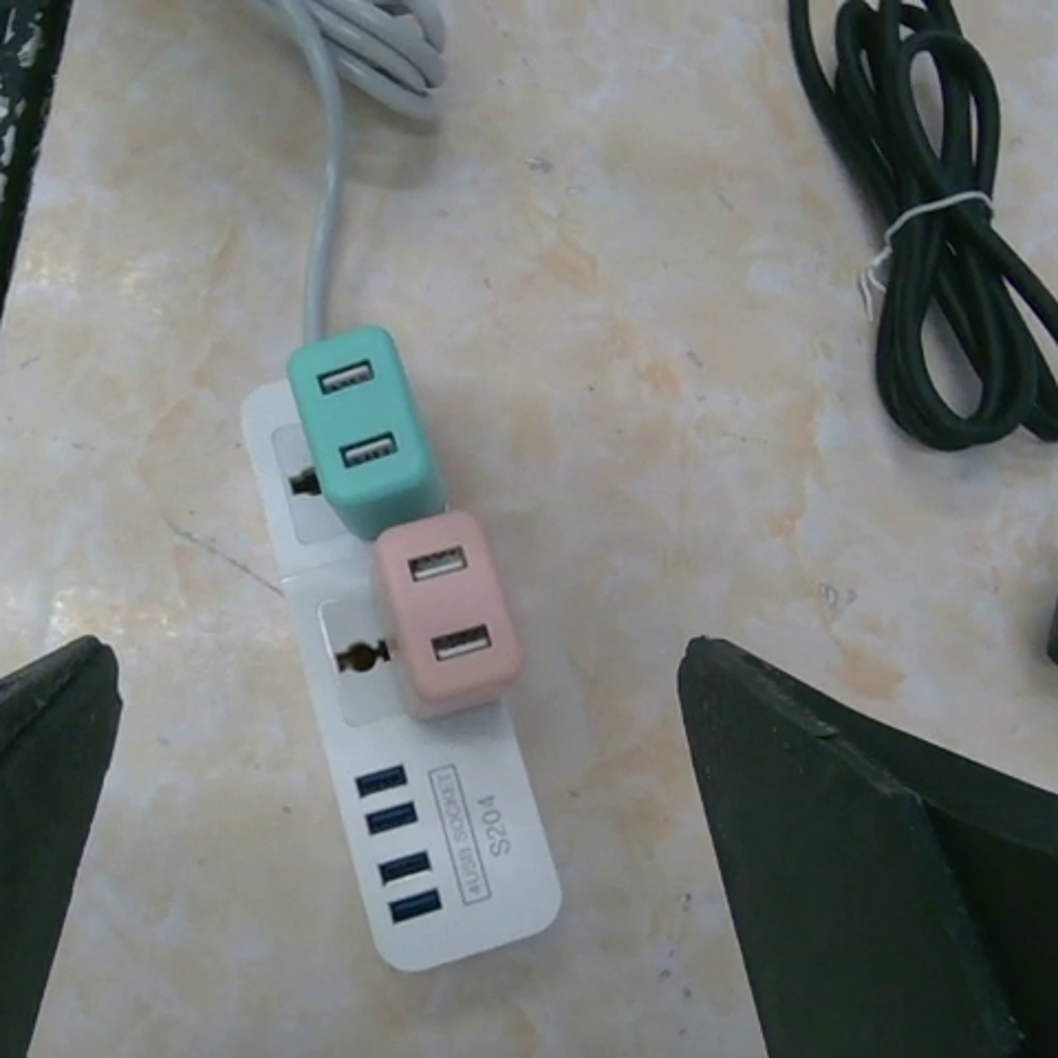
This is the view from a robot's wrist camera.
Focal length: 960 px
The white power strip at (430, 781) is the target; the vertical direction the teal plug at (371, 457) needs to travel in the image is down.
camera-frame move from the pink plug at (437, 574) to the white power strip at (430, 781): 0 centimeters to the left, 5 centimeters down and 3 centimeters forward
